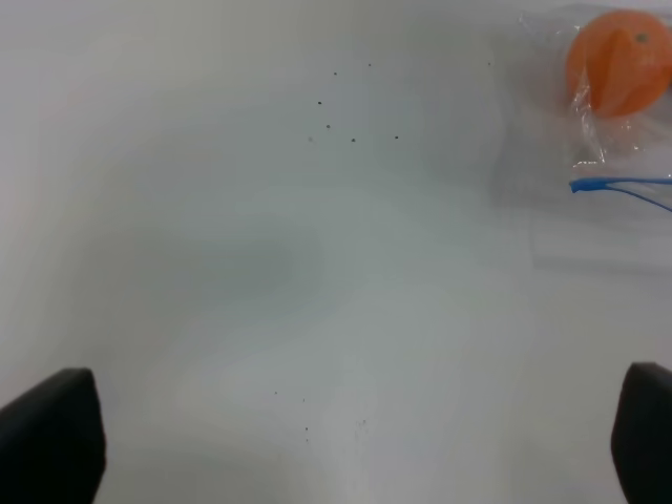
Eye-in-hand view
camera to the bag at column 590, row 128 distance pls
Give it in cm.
48.6 centimeters
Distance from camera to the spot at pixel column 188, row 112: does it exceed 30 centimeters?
Yes
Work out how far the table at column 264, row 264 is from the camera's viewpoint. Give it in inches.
16.6 inches
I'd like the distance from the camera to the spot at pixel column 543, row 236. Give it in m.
0.433 meters
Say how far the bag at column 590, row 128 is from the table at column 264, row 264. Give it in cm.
26.8 centimeters
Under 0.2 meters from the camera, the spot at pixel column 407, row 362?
No
